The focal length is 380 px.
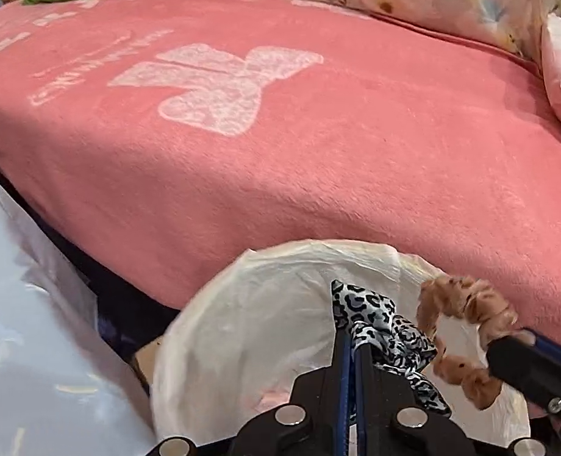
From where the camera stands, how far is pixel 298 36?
0.583 metres

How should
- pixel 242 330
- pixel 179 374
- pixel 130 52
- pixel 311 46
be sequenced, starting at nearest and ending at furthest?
pixel 179 374, pixel 242 330, pixel 130 52, pixel 311 46

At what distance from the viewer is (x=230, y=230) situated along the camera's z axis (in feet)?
1.183

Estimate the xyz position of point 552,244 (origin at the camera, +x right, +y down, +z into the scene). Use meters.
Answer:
(0.258, 0.014, 0.292)

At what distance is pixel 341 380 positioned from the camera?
0.093 meters

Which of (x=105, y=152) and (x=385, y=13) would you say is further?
(x=385, y=13)

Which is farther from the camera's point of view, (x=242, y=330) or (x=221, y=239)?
(x=221, y=239)

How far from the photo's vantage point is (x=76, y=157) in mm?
388

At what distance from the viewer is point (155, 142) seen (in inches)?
13.65

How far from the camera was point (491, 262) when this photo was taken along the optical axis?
0.927ft

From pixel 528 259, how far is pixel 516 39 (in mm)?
686

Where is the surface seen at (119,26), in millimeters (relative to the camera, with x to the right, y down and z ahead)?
(-325, -379, 598)

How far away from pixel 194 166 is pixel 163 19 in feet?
1.557

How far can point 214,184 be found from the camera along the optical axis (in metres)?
0.338

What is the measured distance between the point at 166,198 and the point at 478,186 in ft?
1.037

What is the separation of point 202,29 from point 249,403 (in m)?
0.578

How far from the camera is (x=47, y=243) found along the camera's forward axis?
414 mm

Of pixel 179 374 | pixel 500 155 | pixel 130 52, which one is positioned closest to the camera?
pixel 179 374

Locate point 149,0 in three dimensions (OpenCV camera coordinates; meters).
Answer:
(-0.341, -0.537, 0.747)

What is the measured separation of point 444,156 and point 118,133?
13.60 inches

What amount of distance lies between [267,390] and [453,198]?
29.1 centimetres

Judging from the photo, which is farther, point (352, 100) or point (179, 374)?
point (352, 100)

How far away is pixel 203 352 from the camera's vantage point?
0.252 meters
